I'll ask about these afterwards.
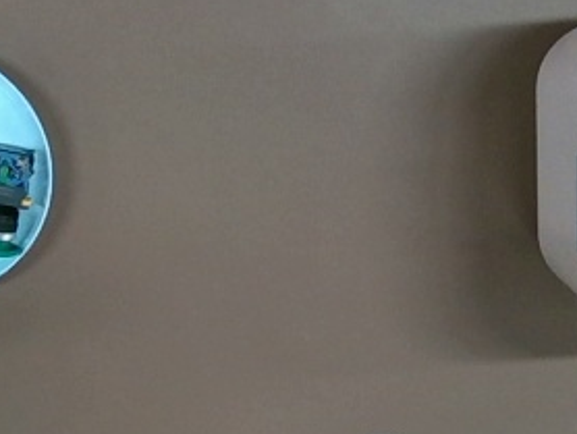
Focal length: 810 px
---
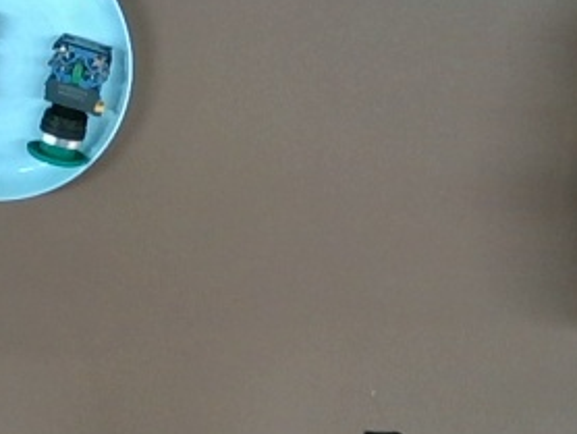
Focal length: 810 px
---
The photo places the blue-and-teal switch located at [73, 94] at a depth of 0.48m.
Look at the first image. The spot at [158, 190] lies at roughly 0.59m from the camera.
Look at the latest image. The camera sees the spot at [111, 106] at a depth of 0.50m.
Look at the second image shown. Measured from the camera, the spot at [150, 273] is 0.56m away.
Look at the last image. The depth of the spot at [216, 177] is 0.54m.
